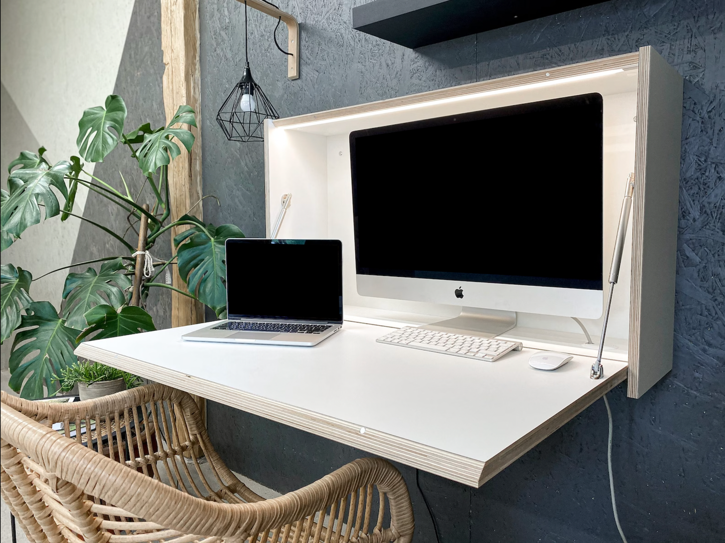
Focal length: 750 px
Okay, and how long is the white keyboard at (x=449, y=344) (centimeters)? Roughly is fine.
around 29 cm

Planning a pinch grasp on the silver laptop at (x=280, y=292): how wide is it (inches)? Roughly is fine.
around 11 in

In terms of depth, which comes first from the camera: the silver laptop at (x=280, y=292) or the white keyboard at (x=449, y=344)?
the white keyboard

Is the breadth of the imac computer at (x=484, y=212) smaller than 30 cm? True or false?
false

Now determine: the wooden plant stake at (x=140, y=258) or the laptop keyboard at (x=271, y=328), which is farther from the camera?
the wooden plant stake

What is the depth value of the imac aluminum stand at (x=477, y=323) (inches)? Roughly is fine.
around 68 in

